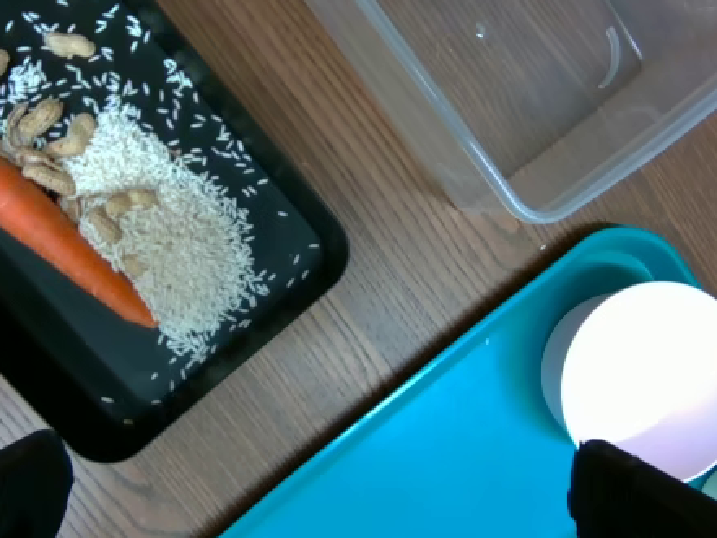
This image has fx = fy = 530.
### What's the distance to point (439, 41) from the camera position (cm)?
33.1cm.

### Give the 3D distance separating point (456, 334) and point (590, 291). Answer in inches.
3.7in.

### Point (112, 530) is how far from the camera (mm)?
311mm.

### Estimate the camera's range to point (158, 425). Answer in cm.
30.2cm.

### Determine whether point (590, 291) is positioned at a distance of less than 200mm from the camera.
No.

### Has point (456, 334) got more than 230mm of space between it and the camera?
Yes.

